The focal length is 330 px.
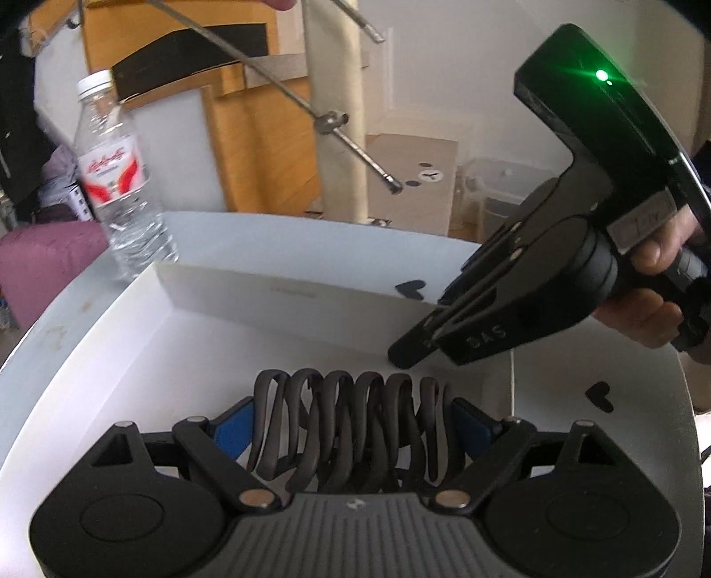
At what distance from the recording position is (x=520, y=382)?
18.3cm

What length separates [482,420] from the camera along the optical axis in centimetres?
10.8

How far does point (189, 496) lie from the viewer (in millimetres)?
56

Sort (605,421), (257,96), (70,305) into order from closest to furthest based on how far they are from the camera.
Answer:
(605,421) → (70,305) → (257,96)

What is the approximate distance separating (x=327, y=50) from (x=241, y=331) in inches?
10.90

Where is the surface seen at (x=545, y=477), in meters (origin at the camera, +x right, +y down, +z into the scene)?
(0.043, 0.035, 0.060)

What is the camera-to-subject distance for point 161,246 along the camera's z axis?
24.6 cm

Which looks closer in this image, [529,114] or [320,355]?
[320,355]

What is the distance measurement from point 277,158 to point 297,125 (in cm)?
7.3

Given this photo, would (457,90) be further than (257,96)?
Yes

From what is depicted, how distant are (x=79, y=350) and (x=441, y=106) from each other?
0.847 meters

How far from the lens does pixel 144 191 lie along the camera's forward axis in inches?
8.19

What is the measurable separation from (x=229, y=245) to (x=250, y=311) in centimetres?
12.3

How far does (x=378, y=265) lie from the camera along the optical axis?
10.63 inches

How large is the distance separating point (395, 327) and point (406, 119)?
0.743 metres

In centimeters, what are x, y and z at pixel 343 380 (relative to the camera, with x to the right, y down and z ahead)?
(-0.4, 2.4, 13.9)

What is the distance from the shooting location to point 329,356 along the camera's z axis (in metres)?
0.205

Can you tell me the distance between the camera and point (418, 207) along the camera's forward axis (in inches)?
17.25

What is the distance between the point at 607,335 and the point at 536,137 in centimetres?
70.6

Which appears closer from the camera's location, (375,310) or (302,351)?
(375,310)

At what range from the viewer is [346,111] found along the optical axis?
0.931 ft

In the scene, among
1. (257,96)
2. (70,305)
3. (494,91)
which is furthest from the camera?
(494,91)

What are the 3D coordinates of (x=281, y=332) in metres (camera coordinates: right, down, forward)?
(-0.049, 0.006, 0.221)
